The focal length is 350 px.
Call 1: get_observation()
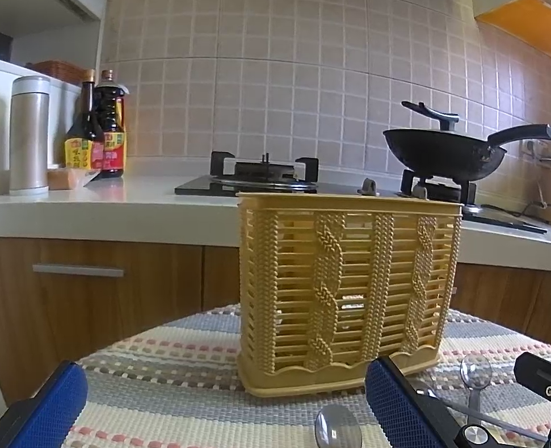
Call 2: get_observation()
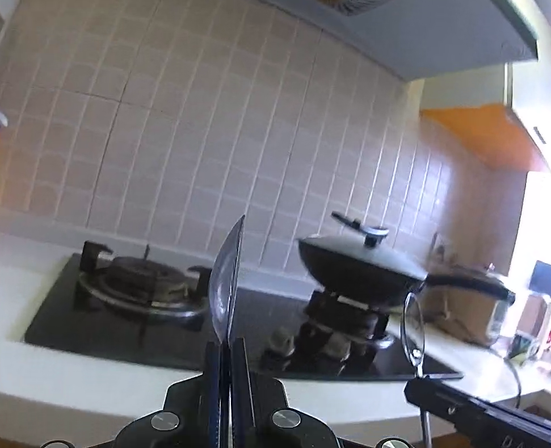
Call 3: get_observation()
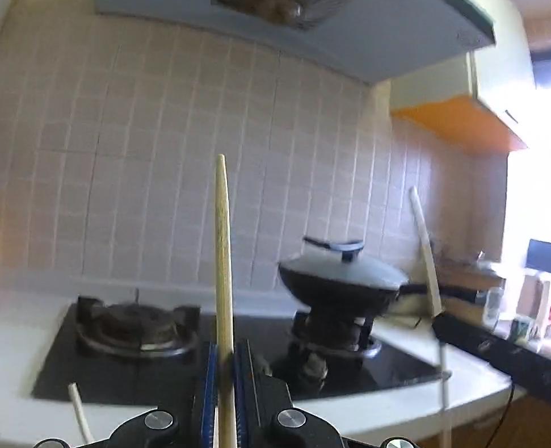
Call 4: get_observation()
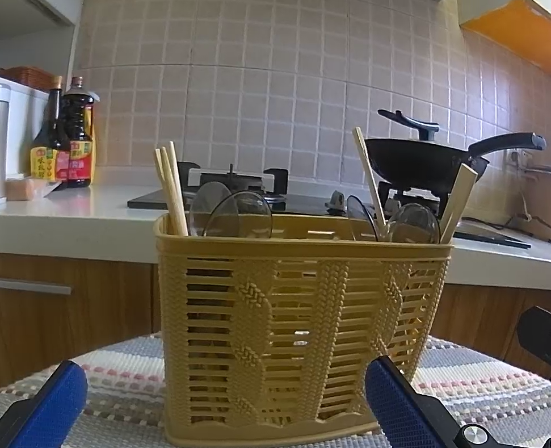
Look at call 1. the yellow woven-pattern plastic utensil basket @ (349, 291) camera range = 240mm.
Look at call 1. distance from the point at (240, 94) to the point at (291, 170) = 378mm.
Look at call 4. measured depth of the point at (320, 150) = 990mm.
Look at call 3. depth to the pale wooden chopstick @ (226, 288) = 145mm.
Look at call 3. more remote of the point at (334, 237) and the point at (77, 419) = The point at (334, 237).
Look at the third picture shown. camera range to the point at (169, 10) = 782mm.
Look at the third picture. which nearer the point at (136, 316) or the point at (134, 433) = The point at (134, 433).
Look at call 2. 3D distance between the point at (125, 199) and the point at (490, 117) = 1077mm.
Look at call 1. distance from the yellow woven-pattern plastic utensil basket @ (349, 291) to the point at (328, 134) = 832mm.
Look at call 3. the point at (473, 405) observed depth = 499mm.
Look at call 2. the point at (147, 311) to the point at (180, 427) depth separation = 380mm.
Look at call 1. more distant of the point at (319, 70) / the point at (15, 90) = The point at (319, 70).
